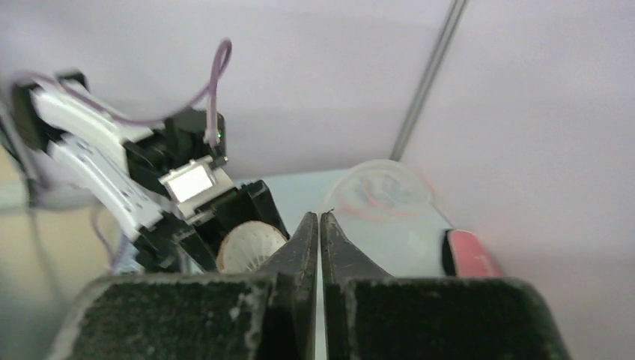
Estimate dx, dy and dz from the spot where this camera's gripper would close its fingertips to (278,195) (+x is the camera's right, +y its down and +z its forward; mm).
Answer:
(-116, 23, 746)

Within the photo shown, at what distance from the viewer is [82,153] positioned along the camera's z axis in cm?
52.0

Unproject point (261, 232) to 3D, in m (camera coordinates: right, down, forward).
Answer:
(-0.052, 0.046, 0.286)

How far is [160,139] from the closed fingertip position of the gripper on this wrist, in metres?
0.373

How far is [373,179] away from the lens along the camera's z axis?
101.9 centimetres

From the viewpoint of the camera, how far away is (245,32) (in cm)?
71.0

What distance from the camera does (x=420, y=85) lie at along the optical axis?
0.991 metres

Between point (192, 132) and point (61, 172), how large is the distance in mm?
608

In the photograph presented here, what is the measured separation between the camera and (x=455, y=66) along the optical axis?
2.932 ft

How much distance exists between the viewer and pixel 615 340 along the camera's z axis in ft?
2.035

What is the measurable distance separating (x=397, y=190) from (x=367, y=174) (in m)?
0.109

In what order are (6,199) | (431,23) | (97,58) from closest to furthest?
(97,58), (6,199), (431,23)

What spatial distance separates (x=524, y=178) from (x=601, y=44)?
0.297 m

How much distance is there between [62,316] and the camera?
1.807 ft

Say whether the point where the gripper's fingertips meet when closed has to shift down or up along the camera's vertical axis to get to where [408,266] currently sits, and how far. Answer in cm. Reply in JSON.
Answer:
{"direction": "down", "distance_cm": 19.3}

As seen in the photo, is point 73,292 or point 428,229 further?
point 428,229

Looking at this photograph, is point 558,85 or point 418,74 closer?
point 558,85

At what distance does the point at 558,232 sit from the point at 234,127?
804 mm

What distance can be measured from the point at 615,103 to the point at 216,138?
27.51 inches

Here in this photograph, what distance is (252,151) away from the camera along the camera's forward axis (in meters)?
0.924

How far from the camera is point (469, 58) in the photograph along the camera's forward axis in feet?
2.793

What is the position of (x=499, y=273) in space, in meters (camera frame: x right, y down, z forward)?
(0.450, 0.233, 0.802)

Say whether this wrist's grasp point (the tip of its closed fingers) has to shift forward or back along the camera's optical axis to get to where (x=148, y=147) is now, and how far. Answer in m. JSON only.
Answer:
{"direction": "forward", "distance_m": 0.279}

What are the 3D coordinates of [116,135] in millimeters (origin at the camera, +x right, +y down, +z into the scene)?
(-278, -61, 436)

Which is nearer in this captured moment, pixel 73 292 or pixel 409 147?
pixel 73 292

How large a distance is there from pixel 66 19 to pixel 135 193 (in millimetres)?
348

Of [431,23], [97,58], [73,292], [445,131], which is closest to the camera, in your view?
[73,292]
